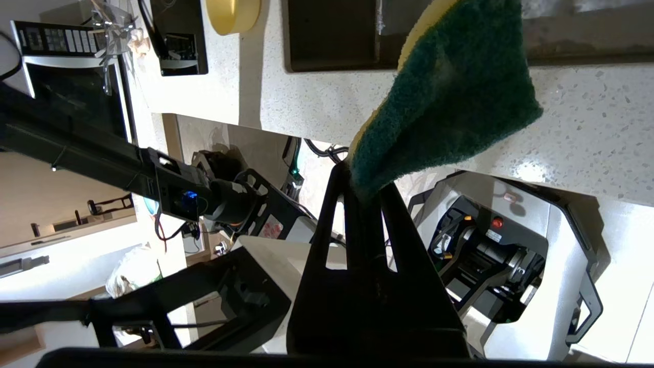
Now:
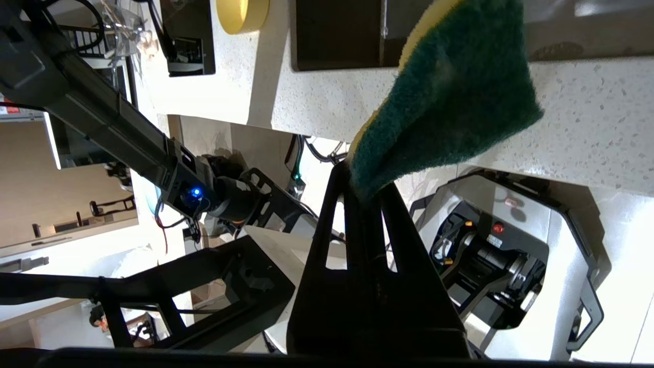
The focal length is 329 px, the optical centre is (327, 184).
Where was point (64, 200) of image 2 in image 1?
[62, 199]
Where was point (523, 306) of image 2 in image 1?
[522, 300]
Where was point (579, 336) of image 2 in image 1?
[578, 328]
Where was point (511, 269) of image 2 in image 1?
[510, 263]
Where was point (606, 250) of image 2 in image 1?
[605, 242]
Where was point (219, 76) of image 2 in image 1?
[212, 76]
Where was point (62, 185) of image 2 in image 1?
[59, 184]
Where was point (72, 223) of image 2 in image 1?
[71, 222]
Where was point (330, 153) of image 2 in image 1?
[328, 148]
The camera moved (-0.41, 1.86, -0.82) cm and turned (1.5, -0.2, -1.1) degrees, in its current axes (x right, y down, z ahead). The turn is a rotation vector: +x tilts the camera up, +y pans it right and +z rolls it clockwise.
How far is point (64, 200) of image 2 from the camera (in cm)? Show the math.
In image 1: (62, 199)
Lens distortion: small
Corrected for the turn = (62, 199) rotated by (-1.5, 0.2, 1.1) degrees = (63, 203)
Disparity in y = 203 - 200 = 3 px, too small to triangulate
Depth by eye ~ 284.4 cm
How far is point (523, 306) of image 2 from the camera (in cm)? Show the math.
In image 1: (522, 300)
Lens distortion: small
Corrected for the turn = (522, 300) rotated by (-1.5, 0.2, 1.1) degrees = (523, 314)
Disparity in y = 314 - 306 = 8 px, too small to triangulate
Depth by eye ~ 98.4 cm
